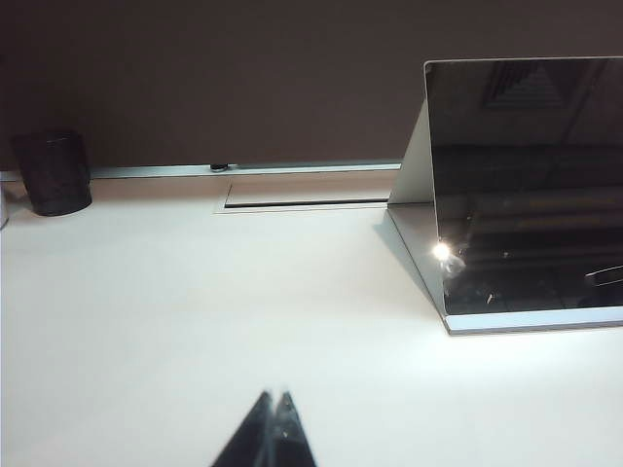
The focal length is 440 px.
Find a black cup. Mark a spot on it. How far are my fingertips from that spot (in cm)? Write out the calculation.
Where the fingertips would meet: pixel (280, 406), depth ≈ 21.8 cm
Black cup: pixel (51, 156), depth ≈ 56.2 cm
Ahead = object depth - fingertip depth = 56.2 - 21.8 = 34.4 cm
Right of the fingertips ≈ -32.0 cm
Down from the fingertips ≈ -18.6 cm
Distance = sqrt(ahead^2 + right^2 + down^2) = sqrt(34.4^2 + (-32.0)^2 + (-18.6)^2) = 50.5 cm
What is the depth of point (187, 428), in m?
0.28
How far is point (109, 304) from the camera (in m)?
0.40
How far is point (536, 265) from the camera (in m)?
0.39
